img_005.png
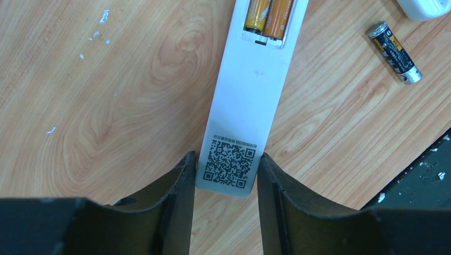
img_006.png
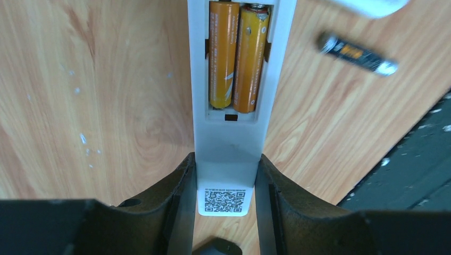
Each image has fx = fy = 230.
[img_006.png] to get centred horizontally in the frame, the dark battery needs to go left.
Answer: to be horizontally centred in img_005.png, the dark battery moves left.
